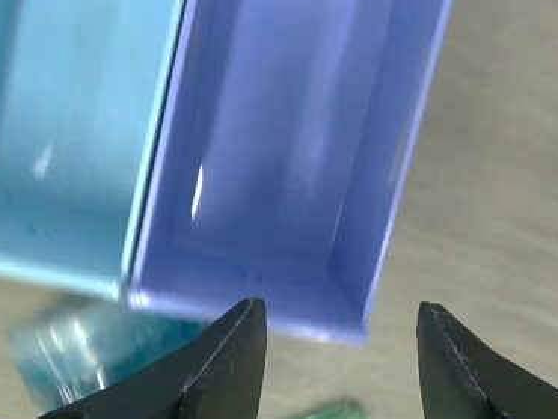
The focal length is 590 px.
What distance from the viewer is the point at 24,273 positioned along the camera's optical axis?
174 mm

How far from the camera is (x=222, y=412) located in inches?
3.94

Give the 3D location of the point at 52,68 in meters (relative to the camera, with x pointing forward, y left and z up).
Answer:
(0.241, 0.087, 0.054)

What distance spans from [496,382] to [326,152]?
169mm

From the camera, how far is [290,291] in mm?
207

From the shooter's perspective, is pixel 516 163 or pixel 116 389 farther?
pixel 516 163

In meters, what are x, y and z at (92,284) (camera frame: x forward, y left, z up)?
(0.176, 0.053, -0.022)

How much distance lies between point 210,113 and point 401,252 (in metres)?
0.100

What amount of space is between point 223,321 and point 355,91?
0.144 metres

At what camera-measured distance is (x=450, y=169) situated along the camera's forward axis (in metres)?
0.253

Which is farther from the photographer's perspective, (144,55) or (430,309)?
(144,55)

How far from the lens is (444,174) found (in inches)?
9.95

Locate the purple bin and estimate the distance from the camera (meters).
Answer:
[300,76], 0.243 meters

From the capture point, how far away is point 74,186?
0.248 metres

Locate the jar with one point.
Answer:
(91, 339)

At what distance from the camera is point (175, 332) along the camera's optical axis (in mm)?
211

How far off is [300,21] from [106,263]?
0.400ft

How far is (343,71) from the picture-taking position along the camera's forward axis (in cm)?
24.2

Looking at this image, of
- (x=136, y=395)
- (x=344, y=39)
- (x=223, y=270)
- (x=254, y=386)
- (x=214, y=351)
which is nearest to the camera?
(x=136, y=395)
